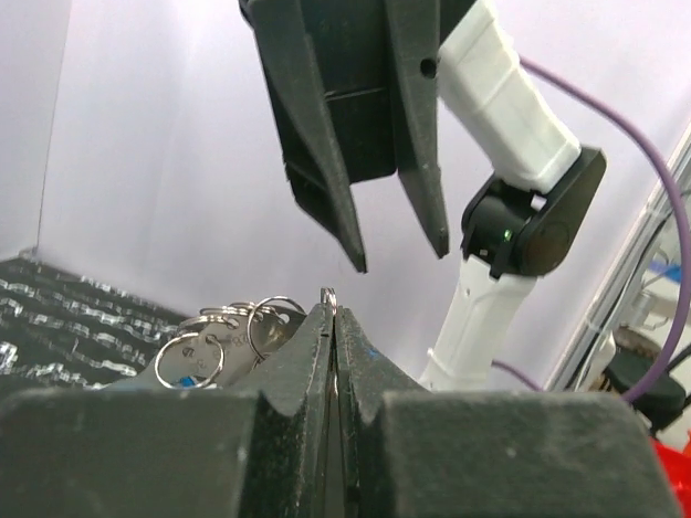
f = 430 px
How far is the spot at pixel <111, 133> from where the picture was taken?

77.8cm.

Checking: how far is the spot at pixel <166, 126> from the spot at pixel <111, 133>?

11.1cm.

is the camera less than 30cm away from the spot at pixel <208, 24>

No.

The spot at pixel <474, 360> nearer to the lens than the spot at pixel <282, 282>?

Yes.

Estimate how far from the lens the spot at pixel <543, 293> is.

76.8cm.

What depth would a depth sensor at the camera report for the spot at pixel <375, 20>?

20.0cm.

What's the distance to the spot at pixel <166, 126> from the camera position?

76.0cm.

